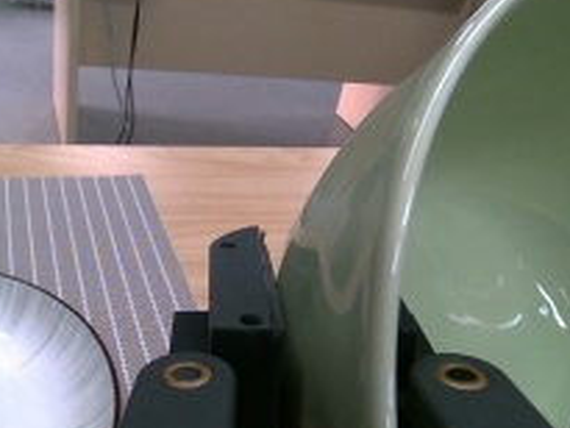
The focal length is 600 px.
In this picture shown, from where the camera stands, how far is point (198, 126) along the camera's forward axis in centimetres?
223.0

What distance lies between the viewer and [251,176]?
1.656ft

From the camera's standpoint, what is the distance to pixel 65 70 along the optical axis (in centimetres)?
161.9

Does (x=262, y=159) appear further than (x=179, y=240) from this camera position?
Yes

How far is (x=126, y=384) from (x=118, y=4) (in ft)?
4.62

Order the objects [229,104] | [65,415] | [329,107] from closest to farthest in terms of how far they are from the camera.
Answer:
1. [65,415]
2. [229,104]
3. [329,107]

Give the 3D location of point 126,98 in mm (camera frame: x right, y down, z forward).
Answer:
(-442, -319, 1652)

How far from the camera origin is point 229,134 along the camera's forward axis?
2222 mm

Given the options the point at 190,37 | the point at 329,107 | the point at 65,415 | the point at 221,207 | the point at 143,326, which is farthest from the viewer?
the point at 329,107

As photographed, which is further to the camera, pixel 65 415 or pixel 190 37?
pixel 190 37

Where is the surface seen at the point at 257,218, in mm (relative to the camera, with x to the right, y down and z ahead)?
(-22, 3, 450)

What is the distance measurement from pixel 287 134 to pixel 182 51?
773mm

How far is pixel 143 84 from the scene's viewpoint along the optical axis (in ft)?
8.09

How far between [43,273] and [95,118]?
1529 mm

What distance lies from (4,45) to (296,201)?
8.210ft

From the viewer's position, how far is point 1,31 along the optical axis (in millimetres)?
2694

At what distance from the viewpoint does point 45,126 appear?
6.451 ft

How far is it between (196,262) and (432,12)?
1.69m

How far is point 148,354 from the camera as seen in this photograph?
30.6 cm

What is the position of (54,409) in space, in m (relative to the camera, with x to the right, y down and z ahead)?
(-0.102, 0.086, 0.252)

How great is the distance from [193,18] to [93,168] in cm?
123.0

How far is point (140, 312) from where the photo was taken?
0.33 meters

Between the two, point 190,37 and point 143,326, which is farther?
point 190,37
